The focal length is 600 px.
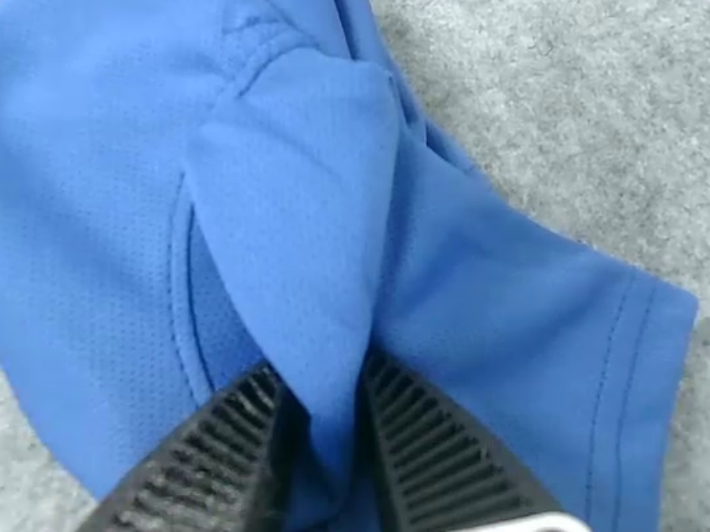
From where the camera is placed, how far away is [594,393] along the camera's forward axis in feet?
0.433

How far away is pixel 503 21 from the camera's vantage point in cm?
17.7

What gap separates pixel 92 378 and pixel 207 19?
3.30 inches

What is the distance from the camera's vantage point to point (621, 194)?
157 mm

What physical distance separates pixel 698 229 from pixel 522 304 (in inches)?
2.22

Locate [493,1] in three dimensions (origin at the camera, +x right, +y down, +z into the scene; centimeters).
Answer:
(4.1, -7.9, 17.9)

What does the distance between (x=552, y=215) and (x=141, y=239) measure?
101 millimetres

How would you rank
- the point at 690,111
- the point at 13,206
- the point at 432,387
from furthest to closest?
the point at 690,111 > the point at 13,206 > the point at 432,387

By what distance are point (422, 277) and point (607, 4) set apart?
108 millimetres

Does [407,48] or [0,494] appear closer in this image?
[0,494]

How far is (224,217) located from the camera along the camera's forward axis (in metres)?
0.123

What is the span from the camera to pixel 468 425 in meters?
0.101

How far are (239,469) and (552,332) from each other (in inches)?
3.06

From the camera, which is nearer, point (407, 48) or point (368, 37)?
point (368, 37)

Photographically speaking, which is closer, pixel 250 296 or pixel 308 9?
pixel 250 296

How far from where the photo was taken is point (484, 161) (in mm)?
162

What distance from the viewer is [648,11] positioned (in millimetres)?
175

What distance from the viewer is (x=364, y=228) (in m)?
0.118

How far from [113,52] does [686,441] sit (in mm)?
160

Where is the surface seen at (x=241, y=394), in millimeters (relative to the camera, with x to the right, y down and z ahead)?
(-21, 24, 110)

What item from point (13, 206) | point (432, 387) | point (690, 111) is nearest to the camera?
point (432, 387)

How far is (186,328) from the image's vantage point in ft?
0.410

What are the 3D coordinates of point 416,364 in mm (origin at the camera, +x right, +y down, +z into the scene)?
(14, 22, 132)
